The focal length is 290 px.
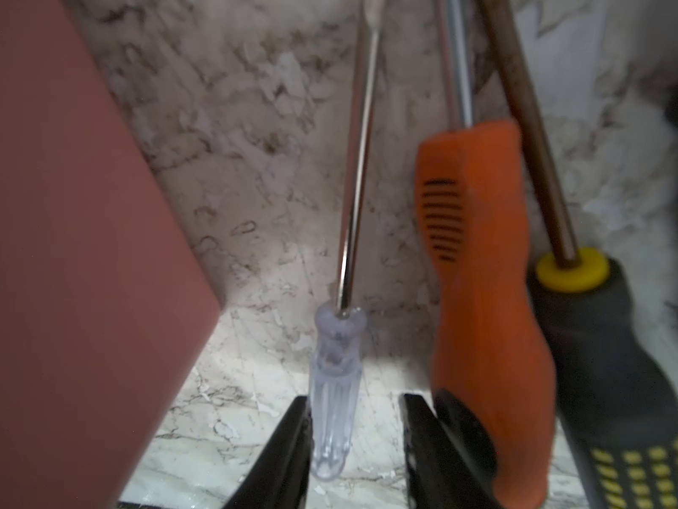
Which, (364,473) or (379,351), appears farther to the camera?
(364,473)

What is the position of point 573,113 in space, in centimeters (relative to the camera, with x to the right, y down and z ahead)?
(5.0, -2.8, 5.9)

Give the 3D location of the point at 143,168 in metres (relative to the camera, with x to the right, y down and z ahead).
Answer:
(-0.052, -0.021, 0.078)

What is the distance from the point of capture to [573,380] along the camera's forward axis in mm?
67

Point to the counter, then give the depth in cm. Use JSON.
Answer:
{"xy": [250, 153], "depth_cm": 7.5}

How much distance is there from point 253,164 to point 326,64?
0.029 meters

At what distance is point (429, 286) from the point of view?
0.084 metres

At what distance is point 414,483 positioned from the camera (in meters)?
0.083

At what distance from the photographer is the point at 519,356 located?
0.061 metres

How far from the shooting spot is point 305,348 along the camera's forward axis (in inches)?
4.08

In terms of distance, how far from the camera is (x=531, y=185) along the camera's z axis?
0.066 meters

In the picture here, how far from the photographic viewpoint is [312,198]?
78 mm

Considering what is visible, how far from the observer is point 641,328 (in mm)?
78

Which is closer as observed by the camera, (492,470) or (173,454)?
(492,470)

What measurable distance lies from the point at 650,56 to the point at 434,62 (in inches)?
1.61

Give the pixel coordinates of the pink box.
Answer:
(53, 221)

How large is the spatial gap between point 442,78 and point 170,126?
68 mm

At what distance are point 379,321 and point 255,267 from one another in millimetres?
43

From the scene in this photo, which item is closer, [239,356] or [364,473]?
[239,356]
